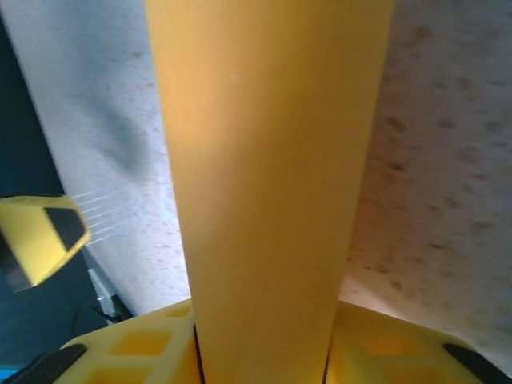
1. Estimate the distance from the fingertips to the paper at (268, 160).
59 mm
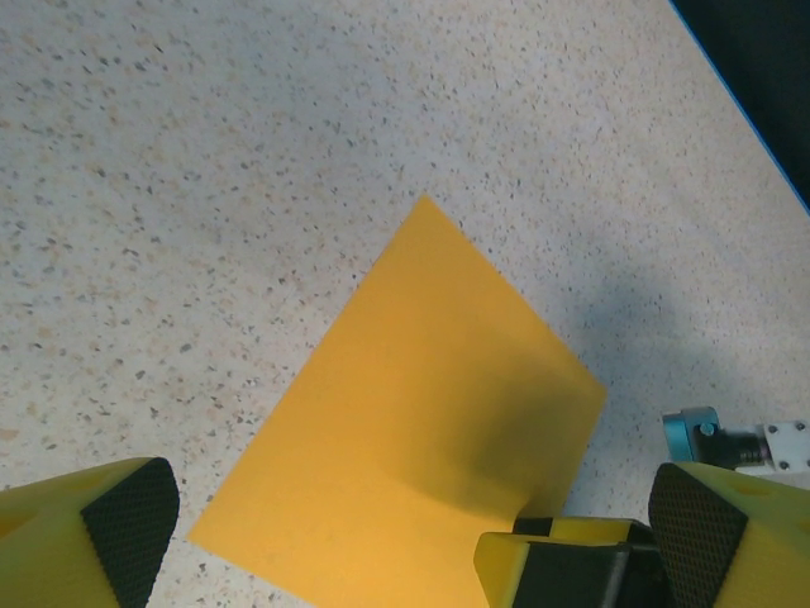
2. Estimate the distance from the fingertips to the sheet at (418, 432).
166 mm
